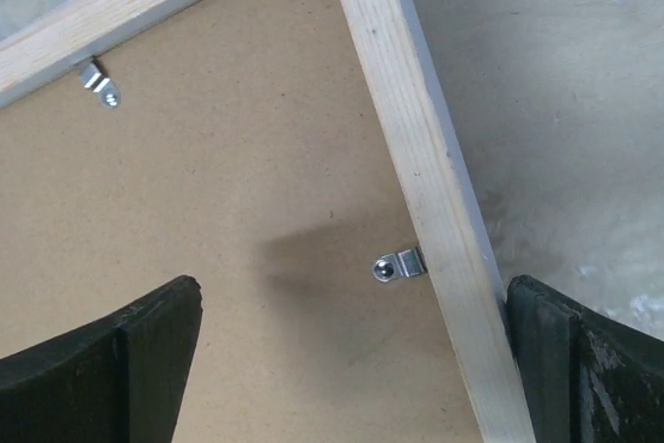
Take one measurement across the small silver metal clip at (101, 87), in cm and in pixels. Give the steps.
Actual size ≈ 1.9 cm
Endpoints: (80, 63), (117, 106)
Size in the image = √((117 - 80)² + (106 - 63)²) = 57 px
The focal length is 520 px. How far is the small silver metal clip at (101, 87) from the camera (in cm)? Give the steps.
Depth = focal length × actual size / size in the image = 520 × 1.9 / 57 = 17.3 cm
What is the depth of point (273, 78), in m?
0.161
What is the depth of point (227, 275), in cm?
17.9
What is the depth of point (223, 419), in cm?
19.1
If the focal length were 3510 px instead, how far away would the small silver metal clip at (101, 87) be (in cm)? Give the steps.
Depth = focal length × actual size / size in the image = 3510 × 1.9 / 57 = 117.0 cm
